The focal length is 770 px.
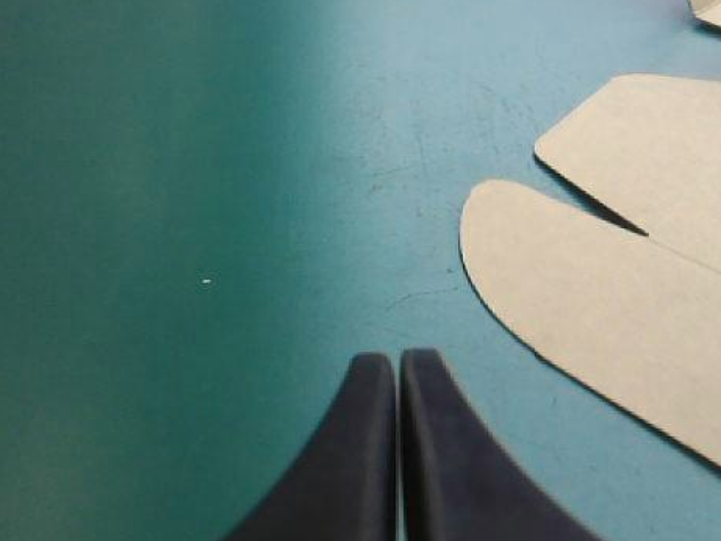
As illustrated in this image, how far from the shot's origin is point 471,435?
0.300ft

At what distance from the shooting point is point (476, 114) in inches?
19.78

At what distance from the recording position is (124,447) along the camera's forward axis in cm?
32.2

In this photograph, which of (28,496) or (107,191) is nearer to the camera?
(28,496)

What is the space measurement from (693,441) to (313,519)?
0.295 metres

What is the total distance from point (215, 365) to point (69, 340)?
0.222ft

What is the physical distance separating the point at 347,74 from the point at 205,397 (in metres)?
0.280

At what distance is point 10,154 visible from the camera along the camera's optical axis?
1.506ft

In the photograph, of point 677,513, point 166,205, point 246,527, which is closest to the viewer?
point 246,527

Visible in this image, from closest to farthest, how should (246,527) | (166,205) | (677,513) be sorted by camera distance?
(246,527) < (677,513) < (166,205)

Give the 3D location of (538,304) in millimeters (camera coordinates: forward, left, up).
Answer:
(383, -88, -17)

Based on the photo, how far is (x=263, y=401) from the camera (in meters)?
0.339

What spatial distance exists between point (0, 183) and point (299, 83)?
197 millimetres

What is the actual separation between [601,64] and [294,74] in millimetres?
225

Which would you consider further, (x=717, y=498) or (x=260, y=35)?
(x=260, y=35)

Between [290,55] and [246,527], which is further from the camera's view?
[290,55]

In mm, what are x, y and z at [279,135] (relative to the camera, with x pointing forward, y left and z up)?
(480, 51, 85)

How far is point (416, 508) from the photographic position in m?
0.090

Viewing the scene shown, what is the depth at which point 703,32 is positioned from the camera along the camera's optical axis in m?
0.599

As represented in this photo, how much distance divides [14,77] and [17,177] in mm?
116

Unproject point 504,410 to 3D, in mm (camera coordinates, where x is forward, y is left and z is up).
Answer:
(338, -62, -60)

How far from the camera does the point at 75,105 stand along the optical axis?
0.498 m

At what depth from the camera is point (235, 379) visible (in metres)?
0.347
